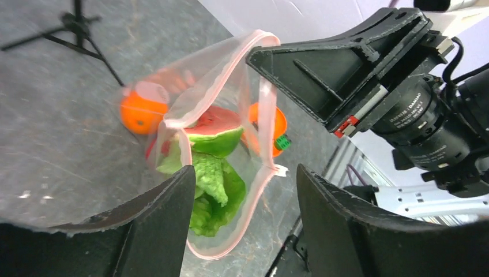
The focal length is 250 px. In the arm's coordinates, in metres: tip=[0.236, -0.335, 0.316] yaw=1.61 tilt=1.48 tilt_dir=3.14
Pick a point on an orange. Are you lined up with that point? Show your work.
Orange: pixel (139, 126)
Going straight down, the gripper lands at: (156, 252)
Offset right in the image ≈ -0.070 m
Offset up in the image ≈ 0.186 m
Image right, in the arm's axes = (cos(yaw), sin(yaw)) = (cos(1.61), sin(1.61)) = (-0.039, 0.999)
Image up, in the arm's axes = (-sin(yaw), cos(yaw)) = (-0.999, -0.039)
Move = offset right × image right + offset up × image up = -0.070 × (-0.039, 0.999) + 0.186 × (-0.999, -0.039) = (-0.183, -0.077) m
Target = tip + move = (0.236, -0.335) + (-0.183, -0.077) = (0.053, -0.412) m
Distance to move = √((-0.183)² + (-0.077)²) = 0.199 m
Lined up (within 0.02 m)? 0.199 ≥ 0.02, so no
